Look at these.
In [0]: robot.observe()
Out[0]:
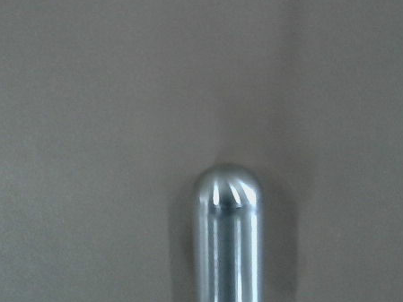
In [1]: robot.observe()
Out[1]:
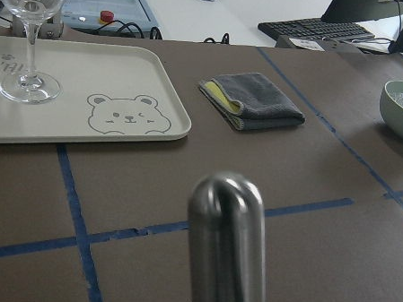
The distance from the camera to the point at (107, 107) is 0.523m.
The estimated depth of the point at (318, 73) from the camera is 0.784m.
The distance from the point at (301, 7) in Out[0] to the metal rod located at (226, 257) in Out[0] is 0.090m.
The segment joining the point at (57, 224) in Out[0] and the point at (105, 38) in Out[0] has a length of 0.076m.
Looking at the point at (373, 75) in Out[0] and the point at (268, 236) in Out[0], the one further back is the point at (268, 236) in Out[0].
